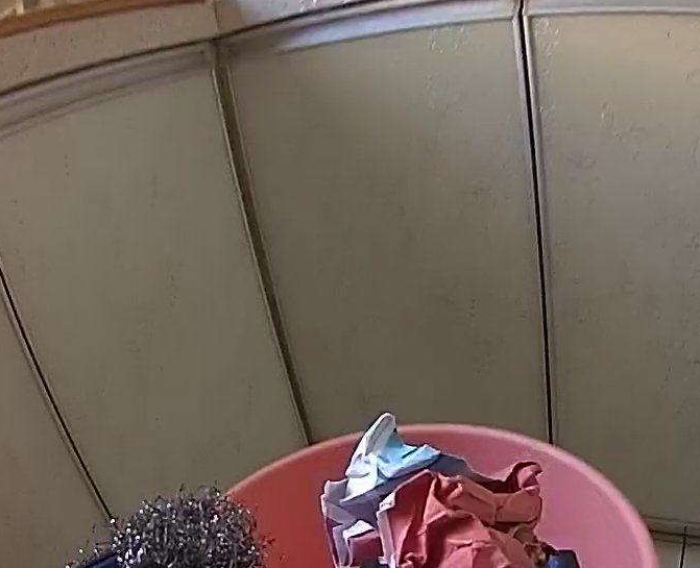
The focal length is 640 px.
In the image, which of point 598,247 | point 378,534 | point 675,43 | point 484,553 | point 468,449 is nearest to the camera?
point 484,553

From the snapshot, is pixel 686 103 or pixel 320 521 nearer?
pixel 320 521

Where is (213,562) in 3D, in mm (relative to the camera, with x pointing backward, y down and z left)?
(-161, 73, 40)

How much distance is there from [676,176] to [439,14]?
0.981ft

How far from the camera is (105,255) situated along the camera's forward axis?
2.171ft

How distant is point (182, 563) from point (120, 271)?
56.9 centimetres

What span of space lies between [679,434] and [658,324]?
152 millimetres

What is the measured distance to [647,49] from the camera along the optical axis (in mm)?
553

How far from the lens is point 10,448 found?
0.55 meters

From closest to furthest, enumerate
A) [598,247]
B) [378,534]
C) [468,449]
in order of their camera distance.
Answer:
[378,534]
[468,449]
[598,247]

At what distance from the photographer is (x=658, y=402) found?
68.8cm

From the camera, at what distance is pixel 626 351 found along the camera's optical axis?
686 millimetres

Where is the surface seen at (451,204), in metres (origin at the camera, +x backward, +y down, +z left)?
(-0.726, -0.092, -0.113)

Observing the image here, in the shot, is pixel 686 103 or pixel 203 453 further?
pixel 203 453

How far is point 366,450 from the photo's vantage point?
5.89 inches

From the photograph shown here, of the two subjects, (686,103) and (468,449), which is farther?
(686,103)

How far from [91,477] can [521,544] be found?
2.046ft

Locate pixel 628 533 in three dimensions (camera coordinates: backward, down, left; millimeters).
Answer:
(-240, 105, -118)

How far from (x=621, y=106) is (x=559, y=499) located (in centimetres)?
44.4

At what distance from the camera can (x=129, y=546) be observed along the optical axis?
0.514ft

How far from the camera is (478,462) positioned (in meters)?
0.33

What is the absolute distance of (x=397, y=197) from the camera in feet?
2.48

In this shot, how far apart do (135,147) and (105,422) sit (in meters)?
0.30
